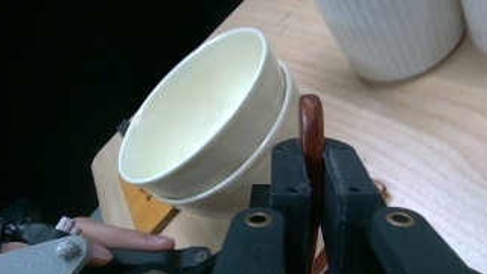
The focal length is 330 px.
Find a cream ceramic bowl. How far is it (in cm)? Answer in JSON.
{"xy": [203, 121], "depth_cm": 26.0}
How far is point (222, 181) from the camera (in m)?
0.176
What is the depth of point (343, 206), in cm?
7.5
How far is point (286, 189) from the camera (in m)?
0.079
